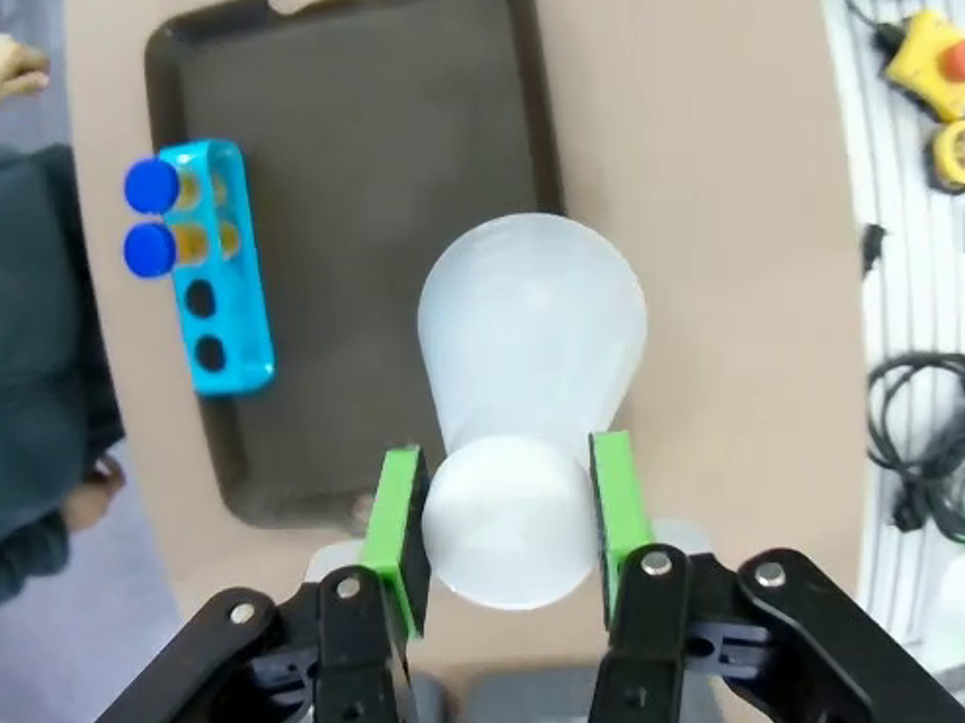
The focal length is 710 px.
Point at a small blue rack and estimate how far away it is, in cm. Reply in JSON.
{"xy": [221, 307], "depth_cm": 46.6}
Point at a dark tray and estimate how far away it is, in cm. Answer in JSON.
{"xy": [387, 114], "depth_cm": 48.8}
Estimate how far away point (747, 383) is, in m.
0.485
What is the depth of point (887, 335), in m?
0.592
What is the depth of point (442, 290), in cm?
23.6
